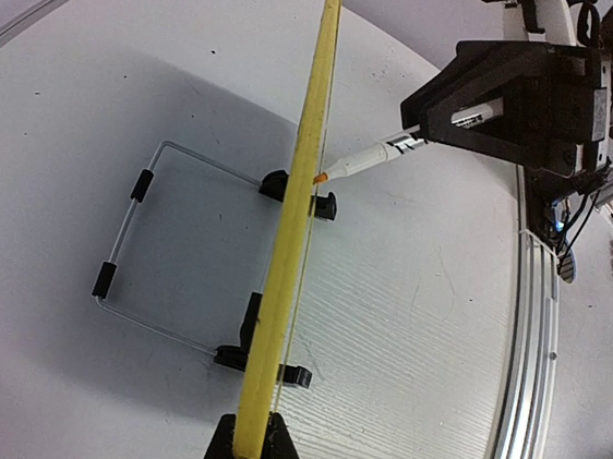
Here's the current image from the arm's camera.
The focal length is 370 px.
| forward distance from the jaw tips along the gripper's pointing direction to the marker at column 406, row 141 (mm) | 96 |
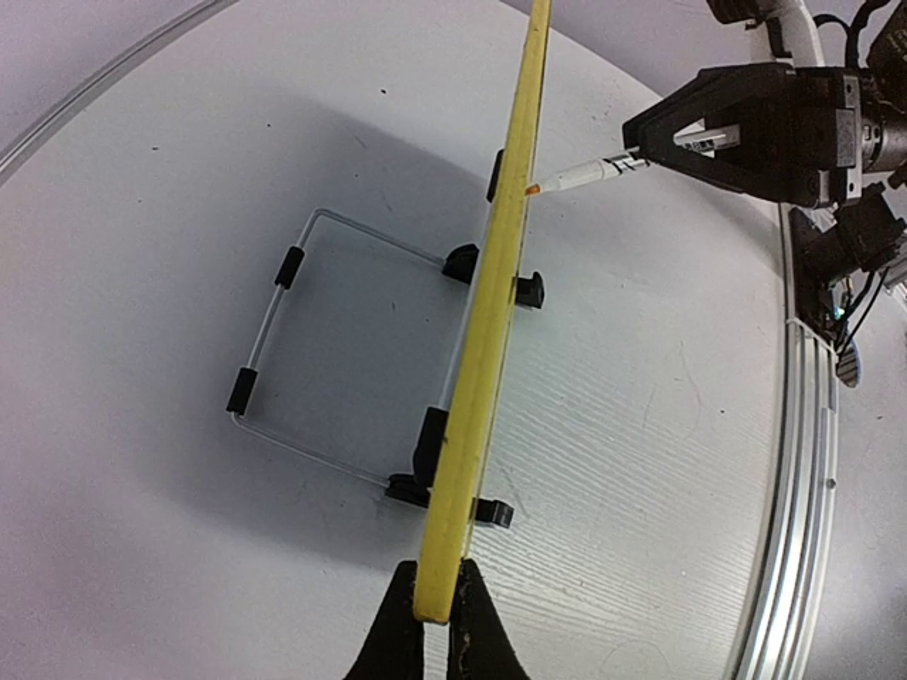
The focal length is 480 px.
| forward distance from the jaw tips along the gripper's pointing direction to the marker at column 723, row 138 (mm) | 152 |
